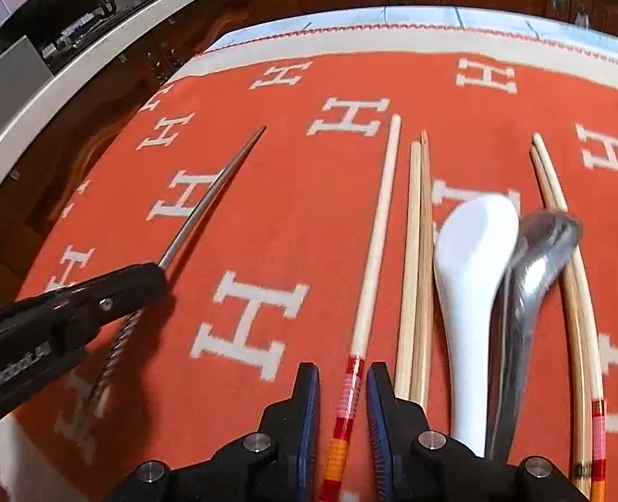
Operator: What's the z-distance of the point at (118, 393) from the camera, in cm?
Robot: Maybe 15.1 cm.
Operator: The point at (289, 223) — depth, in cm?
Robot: That's 18.0 cm.
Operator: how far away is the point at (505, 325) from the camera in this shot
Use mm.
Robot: 100 mm.
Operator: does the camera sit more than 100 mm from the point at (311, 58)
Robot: Yes
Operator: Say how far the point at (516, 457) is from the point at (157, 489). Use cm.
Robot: Straight line: 11.3 cm.
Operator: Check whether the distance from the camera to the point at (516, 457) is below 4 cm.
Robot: No
